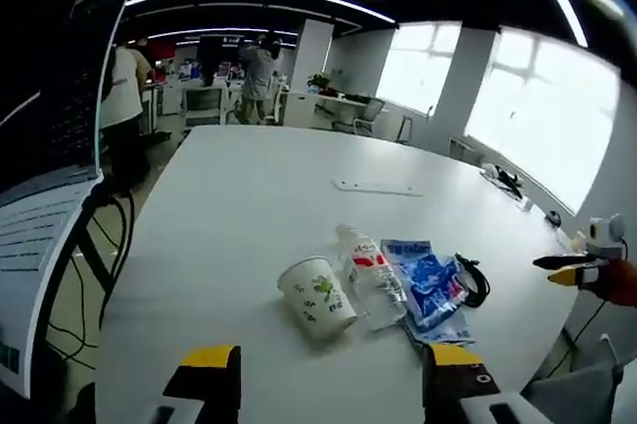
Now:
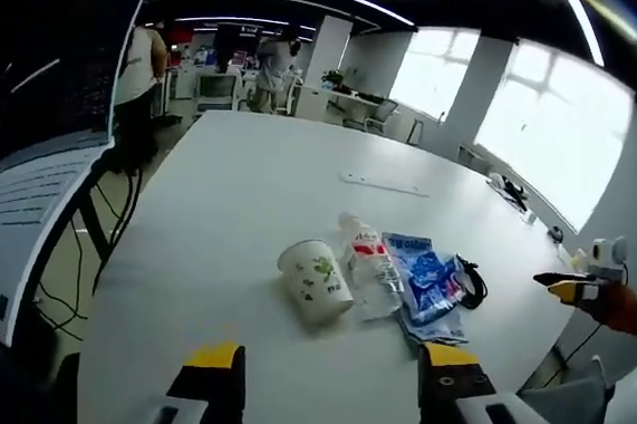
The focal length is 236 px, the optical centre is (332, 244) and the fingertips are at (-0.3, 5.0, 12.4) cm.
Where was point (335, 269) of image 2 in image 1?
[335, 286]
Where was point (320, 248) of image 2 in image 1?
[319, 266]
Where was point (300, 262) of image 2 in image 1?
[300, 284]
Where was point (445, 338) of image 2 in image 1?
[452, 341]
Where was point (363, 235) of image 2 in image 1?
[361, 247]
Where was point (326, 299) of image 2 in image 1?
[328, 318]
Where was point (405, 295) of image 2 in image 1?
[408, 303]
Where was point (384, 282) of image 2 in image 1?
[386, 293]
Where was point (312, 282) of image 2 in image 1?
[314, 303]
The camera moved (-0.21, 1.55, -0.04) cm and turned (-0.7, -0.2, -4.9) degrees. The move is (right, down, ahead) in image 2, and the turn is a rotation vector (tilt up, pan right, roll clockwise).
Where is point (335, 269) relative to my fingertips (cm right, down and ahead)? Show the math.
Match in image 1: (335, 286)
Lens distortion: small
With the camera's turn undone = (335, 286) rotated by (0.7, 0.2, 4.9) degrees = (332, 283)
Parallax in y = 283 - 269 = 14 px
Pixels from centre = 283 - 244 = 39 px
Depth = (focal length × move down - pixels from centre × move ahead) / parallax = (236 × 1.55 - 39 × (-0.04)) / 14 = (365.8 - (-1.56)) / 14 = 367.36 / 14 = 26.2 cm
Right of the camera = (x - centre x) × depth / focal length = (335 - 332) × 26.2 / 236 = 0.3 cm
Down from the camera = (y - centre y) × depth / focal length = (269 - 244) × 26.2 / 236 = 2.8 cm
Offset = (right, down, depth) - fingertips = (0.3, 2.8, 26.2) - (-0.3, 5.0, 12.4) = (0.6, -2.2, 13.8) cm
Would the fingertips close on that exact spot? no
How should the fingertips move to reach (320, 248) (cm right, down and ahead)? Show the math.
Match in image 1: (319, 266)
Lens distortion: small
With the camera's turn undone = (319, 266) rotated by (0.7, 0.2, 4.9) degrees = (318, 262)
Parallax in y = 262 - 248 = 14 px
Pixels from centre = 262 - 244 = 18 px
Depth = (focal length × move down - pixels from centre × move ahead) / parallax = (236 × 1.55 - 18 × (-0.04)) / 14 = (365.8 - (-0.72)) / 14 = 366.52 / 14 = 26.2 cm
Right of the camera = (x - centre x) × depth / focal length = (320 - 332) × 26.2 / 236 = -1.3 cm
Down from the camera = (y - centre y) × depth / focal length = (248 - 244) × 26.2 / 236 = 0.4 cm
Offset = (right, down, depth) - fingertips = (-1.3, 0.4, 26.2) - (-0.3, 5.0, 12.4) = (-1.0, -4.6, 13.8) cm
Would the fingertips close on that exact spot? no
